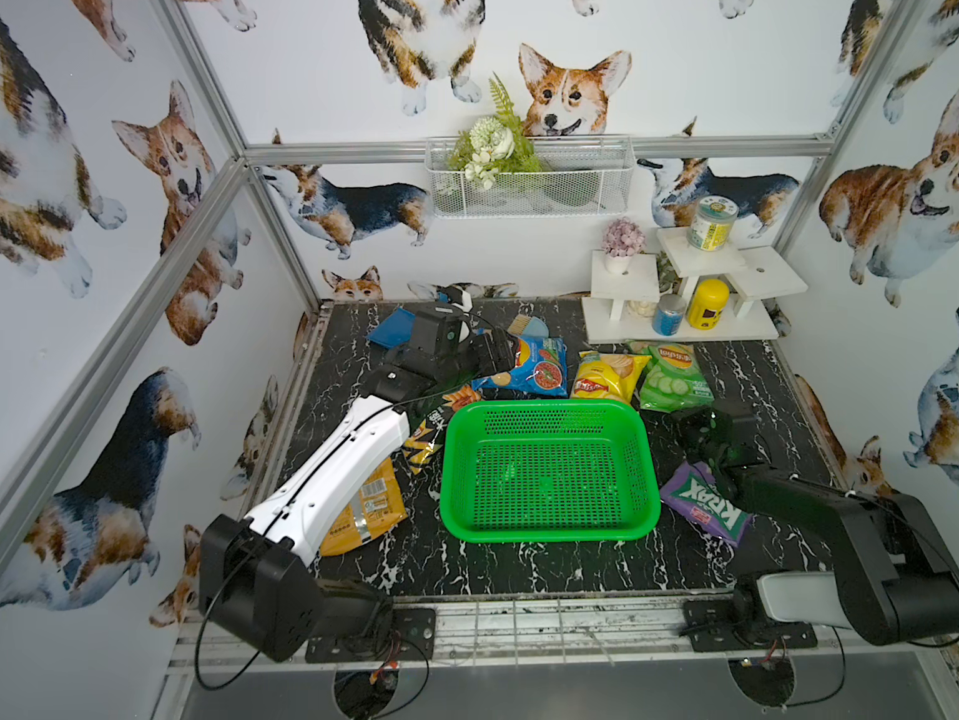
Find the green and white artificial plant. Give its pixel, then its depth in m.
(496, 144), 0.793 m
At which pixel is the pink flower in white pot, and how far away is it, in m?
(622, 238), 0.998 m
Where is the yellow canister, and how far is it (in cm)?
(708, 302), 108.5 cm
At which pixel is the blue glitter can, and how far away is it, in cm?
(668, 314), 109.7 cm
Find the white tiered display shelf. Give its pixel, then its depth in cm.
(676, 292), 114.5 cm
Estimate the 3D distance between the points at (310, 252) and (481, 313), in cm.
44.4
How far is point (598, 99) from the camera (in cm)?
89.9
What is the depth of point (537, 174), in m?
0.86
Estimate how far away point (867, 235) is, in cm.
89.8
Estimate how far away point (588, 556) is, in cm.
83.2
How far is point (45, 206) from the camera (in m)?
0.55
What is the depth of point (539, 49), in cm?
83.3
